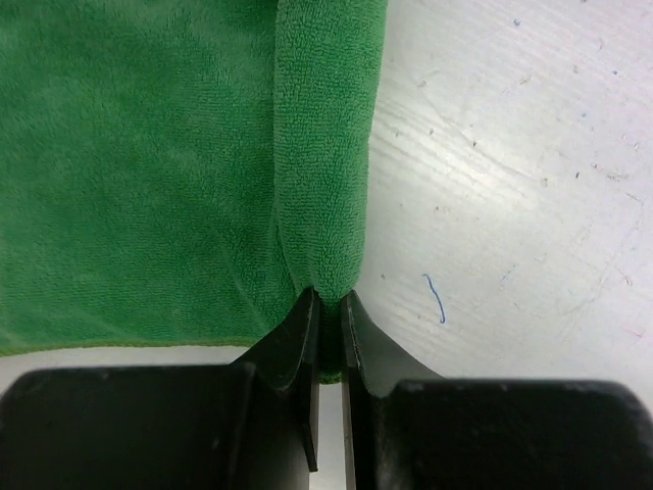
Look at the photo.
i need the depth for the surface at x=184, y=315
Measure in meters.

0.177 meters

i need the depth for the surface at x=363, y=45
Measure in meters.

0.131 meters

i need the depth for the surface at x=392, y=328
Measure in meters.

0.178 meters

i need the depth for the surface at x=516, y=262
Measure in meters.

0.173 meters

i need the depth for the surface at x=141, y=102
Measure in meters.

0.162 meters

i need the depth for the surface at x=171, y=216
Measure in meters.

0.170 meters

